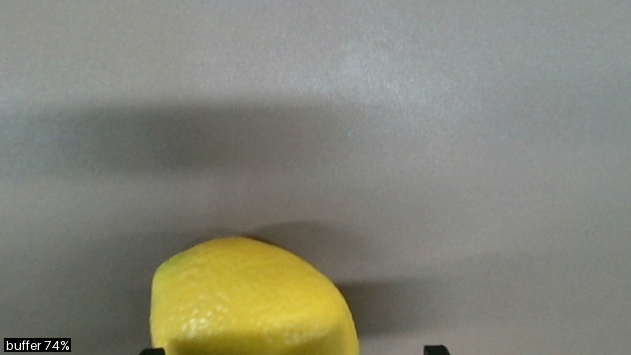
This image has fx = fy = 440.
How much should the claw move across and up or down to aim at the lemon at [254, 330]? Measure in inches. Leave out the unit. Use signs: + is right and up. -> -0.5, 0.5
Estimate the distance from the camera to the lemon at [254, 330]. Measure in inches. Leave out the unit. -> 5.9
